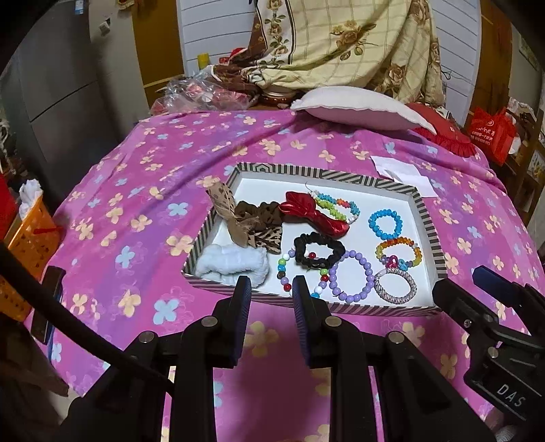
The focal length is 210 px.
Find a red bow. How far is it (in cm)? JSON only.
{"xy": [299, 204], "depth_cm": 30.4}
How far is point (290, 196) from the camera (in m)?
0.32
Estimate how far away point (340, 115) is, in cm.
47.0
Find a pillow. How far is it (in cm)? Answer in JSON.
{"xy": [356, 106], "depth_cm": 43.3}
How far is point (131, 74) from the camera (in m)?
0.89
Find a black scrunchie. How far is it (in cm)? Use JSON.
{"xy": [318, 263], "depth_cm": 24.9}
